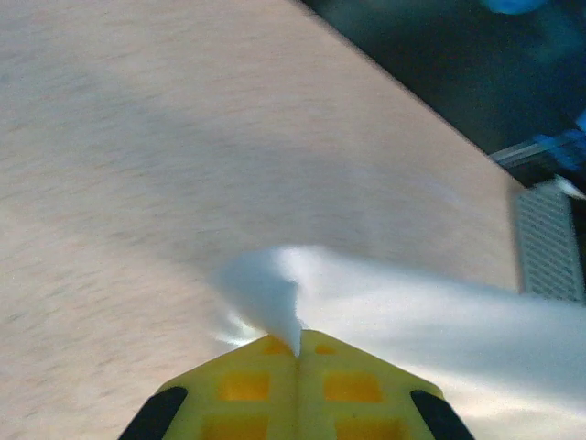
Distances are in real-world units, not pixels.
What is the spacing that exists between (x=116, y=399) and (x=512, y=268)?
612 millimetres

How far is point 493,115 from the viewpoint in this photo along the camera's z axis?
1.804 feet

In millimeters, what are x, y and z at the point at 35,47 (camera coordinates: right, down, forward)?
(-172, -115, 235)

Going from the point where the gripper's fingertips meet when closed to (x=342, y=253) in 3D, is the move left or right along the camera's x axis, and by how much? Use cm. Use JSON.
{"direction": "right", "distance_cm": 5.0}

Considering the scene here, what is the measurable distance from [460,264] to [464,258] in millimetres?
18

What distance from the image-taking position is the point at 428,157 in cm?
51.2

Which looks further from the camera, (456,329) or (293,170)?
(293,170)

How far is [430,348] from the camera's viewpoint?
0.776 feet

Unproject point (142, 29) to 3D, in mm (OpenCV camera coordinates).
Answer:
(-122, -153, 286)

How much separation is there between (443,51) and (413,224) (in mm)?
226

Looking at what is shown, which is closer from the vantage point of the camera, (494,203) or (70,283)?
(70,283)

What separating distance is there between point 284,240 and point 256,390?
0.829 feet

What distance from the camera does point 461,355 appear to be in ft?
0.780

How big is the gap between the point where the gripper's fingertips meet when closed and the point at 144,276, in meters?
0.184

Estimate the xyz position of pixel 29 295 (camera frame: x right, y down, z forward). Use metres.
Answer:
(-0.153, 0.044, 0.205)

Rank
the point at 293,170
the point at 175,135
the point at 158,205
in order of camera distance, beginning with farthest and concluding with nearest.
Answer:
the point at 293,170 → the point at 175,135 → the point at 158,205

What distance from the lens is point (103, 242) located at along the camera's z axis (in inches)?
9.24

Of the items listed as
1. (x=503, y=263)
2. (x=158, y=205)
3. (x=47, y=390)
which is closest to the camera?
(x=47, y=390)

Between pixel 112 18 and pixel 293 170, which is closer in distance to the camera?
pixel 112 18

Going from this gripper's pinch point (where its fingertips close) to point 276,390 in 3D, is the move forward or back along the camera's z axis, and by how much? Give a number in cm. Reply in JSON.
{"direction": "back", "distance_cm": 2.9}

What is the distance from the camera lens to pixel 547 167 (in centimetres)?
65.3

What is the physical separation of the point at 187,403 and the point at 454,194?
545 mm

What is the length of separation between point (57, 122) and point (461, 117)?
545 millimetres

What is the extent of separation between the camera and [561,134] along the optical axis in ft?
1.864

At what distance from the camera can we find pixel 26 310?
202mm

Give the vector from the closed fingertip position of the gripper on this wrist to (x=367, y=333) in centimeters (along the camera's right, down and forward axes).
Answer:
(4.8, 4.0, 14.0)

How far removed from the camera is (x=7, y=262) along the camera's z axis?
0.202 meters
